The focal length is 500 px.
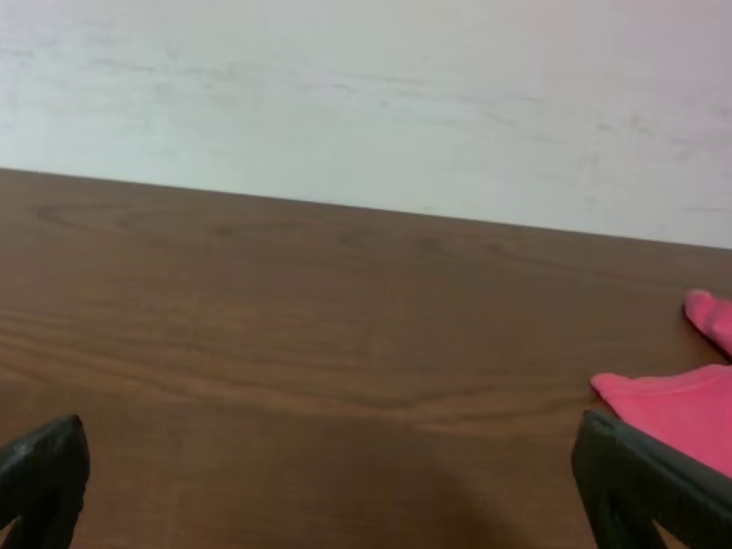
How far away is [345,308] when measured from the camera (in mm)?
430

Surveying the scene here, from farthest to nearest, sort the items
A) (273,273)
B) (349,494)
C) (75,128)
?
(75,128), (273,273), (349,494)

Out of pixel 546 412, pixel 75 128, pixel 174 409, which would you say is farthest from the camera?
pixel 75 128

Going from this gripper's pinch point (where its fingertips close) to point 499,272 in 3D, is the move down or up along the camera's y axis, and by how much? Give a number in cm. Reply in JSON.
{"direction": "up", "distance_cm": 3.7}

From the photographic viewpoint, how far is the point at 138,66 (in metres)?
0.531

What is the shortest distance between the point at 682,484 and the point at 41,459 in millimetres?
97

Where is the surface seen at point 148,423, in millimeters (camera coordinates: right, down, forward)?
(-134, 92, 294)

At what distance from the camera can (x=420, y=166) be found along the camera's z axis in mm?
598

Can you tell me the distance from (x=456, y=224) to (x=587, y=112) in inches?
7.42

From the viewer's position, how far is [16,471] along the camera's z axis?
7.1cm

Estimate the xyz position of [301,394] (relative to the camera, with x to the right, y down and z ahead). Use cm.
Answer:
(-4.5, 8.2, 33.6)

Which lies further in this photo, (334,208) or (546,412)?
(334,208)

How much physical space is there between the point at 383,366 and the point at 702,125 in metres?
0.481

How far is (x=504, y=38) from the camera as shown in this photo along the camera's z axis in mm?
530

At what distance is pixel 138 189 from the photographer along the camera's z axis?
58.1 cm

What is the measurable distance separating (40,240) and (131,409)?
257mm

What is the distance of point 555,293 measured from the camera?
502 millimetres

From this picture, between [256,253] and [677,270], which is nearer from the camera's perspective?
[256,253]

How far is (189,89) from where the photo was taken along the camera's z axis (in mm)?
545

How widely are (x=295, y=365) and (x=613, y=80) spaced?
1.528 ft

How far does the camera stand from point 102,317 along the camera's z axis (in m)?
0.372

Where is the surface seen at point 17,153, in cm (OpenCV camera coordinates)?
(-43.3, -15.1, 57.7)

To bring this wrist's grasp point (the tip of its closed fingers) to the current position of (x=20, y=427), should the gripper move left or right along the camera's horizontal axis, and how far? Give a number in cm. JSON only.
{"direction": "left", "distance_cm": 19.6}

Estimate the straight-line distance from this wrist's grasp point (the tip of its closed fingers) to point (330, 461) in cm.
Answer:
21.3

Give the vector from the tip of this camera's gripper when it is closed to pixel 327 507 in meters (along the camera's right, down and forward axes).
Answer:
(-0.013, 0.091, 0.172)

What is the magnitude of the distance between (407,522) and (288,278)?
250mm

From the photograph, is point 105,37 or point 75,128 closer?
point 105,37
